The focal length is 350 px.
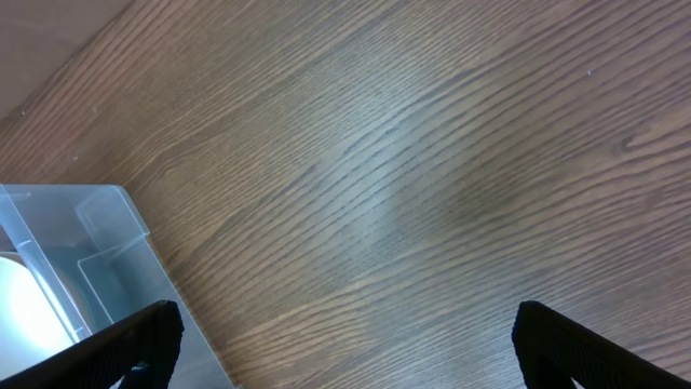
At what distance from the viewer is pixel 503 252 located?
1.047 ft

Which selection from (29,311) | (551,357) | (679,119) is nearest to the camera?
(551,357)

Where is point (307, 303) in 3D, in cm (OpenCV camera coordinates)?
(-3.7, 11.6, 37.0)

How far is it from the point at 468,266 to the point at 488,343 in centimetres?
7.8

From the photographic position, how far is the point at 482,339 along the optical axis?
1.093ft

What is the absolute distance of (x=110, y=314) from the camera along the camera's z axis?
34.8cm

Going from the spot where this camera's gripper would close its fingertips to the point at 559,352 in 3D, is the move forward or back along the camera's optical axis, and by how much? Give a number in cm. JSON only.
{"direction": "back", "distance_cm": 2.0}

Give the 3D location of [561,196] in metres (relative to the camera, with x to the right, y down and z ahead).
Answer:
(0.191, 0.003, 0.302)

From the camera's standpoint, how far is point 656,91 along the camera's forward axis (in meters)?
0.28

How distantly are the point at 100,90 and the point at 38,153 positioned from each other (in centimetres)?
12.6

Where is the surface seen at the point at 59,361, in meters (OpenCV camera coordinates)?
(-0.051, 0.030, 0.062)

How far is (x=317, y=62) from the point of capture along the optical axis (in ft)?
1.10

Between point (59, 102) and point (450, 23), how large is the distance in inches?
17.51

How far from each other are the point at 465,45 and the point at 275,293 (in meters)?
0.31

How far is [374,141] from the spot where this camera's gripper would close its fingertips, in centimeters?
25.5

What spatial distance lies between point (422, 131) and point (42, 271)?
0.34 meters

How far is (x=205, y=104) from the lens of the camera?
369mm

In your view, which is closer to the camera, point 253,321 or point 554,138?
point 554,138

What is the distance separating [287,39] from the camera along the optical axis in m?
0.34

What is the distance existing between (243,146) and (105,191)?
180mm

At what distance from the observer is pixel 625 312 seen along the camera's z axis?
30.2cm

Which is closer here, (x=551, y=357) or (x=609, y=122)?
(x=551, y=357)

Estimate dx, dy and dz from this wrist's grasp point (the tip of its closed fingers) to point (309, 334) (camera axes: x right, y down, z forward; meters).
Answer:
(-0.035, 0.116, 0.279)

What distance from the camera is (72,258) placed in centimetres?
32.6

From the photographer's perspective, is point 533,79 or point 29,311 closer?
point 533,79

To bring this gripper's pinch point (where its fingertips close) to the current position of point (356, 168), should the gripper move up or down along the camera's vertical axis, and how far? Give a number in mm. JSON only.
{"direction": "up", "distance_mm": 59}

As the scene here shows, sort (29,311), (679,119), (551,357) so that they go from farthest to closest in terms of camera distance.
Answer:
(29,311)
(679,119)
(551,357)
